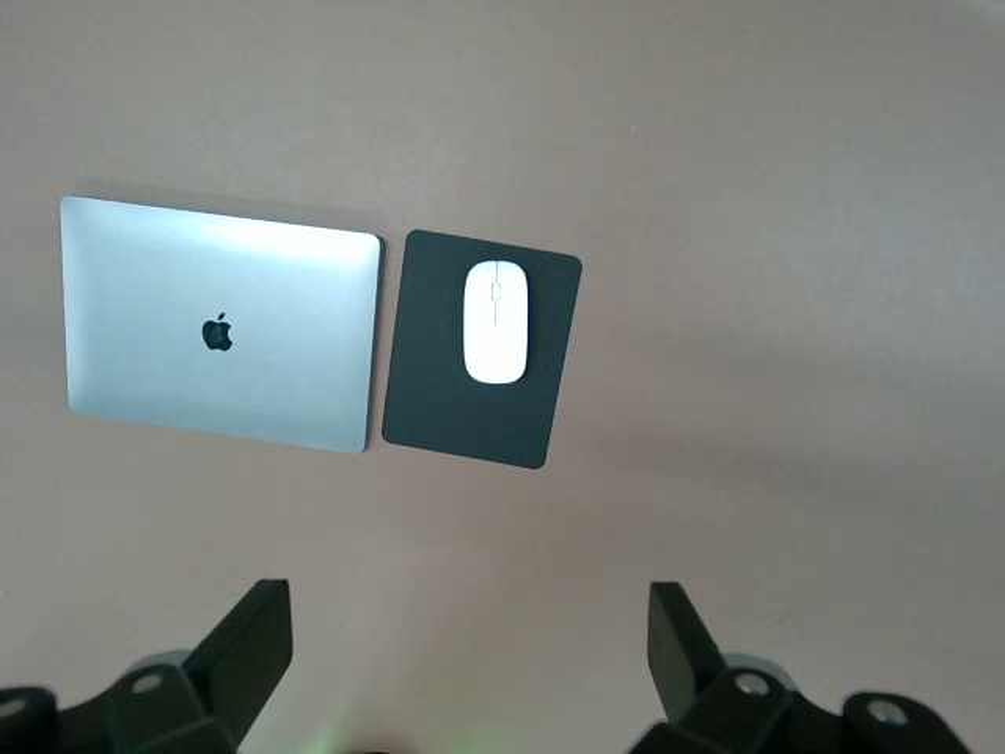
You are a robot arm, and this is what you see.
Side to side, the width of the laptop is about 20.9 centimetres.
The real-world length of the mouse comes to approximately 11.2 centimetres.
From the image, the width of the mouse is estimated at 5.8 centimetres.
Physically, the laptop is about 30.4 centimetres in length.
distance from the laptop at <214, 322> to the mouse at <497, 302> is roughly 27.2 centimetres
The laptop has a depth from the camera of 57.7 centimetres.
